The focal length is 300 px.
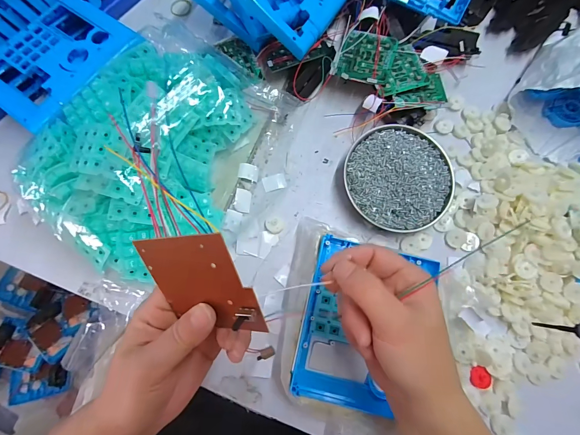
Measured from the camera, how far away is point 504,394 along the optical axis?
0.334m

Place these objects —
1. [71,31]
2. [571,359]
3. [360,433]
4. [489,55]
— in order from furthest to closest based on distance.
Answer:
[489,55] → [71,31] → [571,359] → [360,433]

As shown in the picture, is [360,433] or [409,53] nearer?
[360,433]

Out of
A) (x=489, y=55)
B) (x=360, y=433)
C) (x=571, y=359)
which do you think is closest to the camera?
(x=360, y=433)

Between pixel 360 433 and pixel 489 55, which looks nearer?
pixel 360 433

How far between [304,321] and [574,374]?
1.056 feet

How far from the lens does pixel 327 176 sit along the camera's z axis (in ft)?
1.303

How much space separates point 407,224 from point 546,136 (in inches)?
10.11

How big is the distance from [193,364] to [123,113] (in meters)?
0.250

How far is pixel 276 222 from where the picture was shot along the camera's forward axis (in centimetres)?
37.5

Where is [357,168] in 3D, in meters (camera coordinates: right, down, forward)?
(0.083, -0.060, 0.369)

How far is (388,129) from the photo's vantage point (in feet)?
1.255

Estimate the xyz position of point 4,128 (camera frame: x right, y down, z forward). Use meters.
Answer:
(-0.378, -0.118, 0.399)

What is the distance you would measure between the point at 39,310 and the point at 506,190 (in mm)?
1253

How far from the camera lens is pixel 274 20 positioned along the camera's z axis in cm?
36.1

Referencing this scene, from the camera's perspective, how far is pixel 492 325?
35.3cm

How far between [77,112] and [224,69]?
16.3cm

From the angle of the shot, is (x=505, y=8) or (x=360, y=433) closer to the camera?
(x=360, y=433)

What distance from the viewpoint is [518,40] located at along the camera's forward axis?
0.438 metres

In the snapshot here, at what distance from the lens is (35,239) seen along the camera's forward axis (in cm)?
36.8

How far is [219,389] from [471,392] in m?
0.279

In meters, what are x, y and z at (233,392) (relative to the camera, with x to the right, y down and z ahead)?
(-0.062, 0.193, 0.331)

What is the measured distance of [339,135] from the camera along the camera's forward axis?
1.346ft
